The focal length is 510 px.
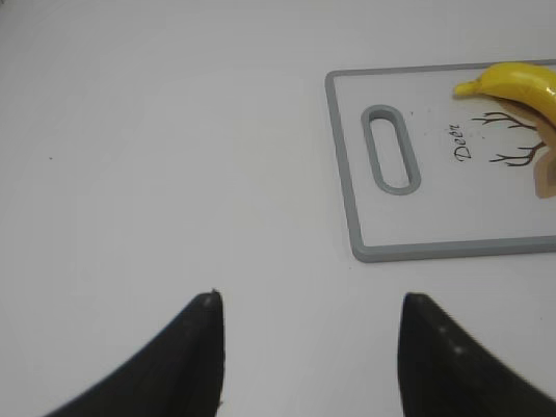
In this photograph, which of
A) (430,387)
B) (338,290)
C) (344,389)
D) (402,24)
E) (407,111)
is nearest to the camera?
(430,387)

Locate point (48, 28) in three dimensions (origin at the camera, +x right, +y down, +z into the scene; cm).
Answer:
(-26.4, -20.8, 60.2)

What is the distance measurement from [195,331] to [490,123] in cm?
44.3

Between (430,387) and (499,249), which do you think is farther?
(499,249)

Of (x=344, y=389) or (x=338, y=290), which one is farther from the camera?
(x=338, y=290)

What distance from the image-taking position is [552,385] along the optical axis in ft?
1.080

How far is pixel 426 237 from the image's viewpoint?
0.396m

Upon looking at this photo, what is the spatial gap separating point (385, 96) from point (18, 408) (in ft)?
1.301

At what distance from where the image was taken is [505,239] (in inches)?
15.38

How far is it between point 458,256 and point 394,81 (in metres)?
0.209

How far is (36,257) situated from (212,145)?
0.172 metres

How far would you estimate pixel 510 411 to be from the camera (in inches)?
2.84

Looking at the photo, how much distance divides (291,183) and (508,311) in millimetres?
198

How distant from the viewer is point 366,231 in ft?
1.320

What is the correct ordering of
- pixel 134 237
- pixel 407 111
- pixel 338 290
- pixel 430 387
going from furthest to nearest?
pixel 407 111, pixel 134 237, pixel 338 290, pixel 430 387

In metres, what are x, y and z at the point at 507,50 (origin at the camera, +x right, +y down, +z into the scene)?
(0.250, -0.172, 0.545)

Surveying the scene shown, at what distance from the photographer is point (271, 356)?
350 mm

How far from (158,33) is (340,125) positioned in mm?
255

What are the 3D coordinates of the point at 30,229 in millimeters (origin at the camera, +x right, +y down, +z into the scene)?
(-199, 17, 425)

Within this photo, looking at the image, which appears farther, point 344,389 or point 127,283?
point 127,283

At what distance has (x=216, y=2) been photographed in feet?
2.055

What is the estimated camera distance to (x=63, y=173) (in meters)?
0.462

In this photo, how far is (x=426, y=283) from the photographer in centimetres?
37.9
